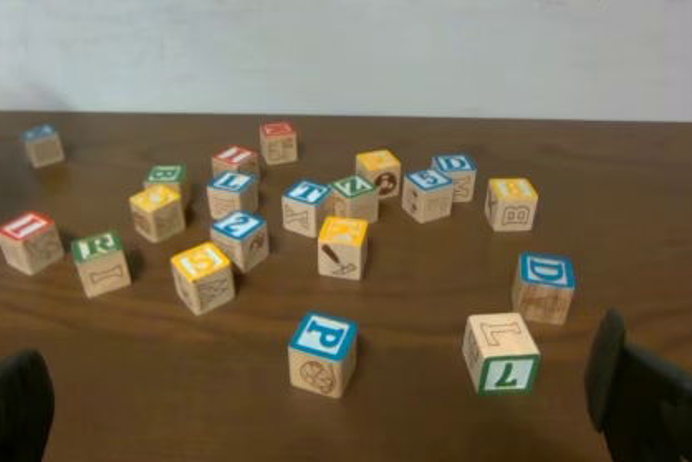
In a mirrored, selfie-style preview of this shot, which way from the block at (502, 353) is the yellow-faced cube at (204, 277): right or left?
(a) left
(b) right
(b)
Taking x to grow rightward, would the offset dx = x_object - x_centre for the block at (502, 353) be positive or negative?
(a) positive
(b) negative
(a)
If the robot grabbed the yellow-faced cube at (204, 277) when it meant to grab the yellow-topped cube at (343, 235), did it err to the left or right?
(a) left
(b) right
(a)
